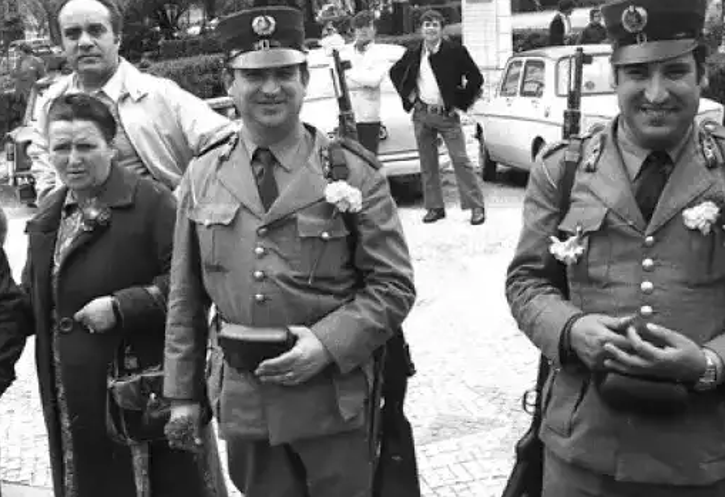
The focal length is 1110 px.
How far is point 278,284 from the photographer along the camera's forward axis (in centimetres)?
324

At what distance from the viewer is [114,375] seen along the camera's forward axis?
12.3 ft

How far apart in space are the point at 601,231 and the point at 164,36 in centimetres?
2782

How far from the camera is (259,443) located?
335 cm

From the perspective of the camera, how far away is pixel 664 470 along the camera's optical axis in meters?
2.84

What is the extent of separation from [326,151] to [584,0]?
51.5 meters

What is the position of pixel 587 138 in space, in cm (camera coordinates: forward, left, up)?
(311, -63, 31)

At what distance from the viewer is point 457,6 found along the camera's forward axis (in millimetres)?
40812

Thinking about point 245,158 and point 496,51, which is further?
point 496,51

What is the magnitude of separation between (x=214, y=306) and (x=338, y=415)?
1.93 feet

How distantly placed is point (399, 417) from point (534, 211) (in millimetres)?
877

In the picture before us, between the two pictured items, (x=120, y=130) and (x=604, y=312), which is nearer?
(x=604, y=312)

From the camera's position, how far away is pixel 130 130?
427cm

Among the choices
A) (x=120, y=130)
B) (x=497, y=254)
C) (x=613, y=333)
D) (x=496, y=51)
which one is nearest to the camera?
(x=613, y=333)

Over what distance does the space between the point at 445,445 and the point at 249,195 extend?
2397 millimetres

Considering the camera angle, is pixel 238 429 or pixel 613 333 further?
pixel 238 429

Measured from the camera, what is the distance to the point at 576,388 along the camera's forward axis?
3.00 metres

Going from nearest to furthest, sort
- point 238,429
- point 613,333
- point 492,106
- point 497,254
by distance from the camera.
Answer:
1. point 613,333
2. point 238,429
3. point 497,254
4. point 492,106

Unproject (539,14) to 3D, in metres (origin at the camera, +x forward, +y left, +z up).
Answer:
(46.55, -7.42, 9.82)

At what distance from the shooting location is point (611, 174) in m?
2.98

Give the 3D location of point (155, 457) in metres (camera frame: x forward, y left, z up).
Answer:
(3.86, 0.72, -0.73)

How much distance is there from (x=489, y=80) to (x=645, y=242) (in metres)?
19.4

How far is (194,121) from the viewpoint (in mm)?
4387
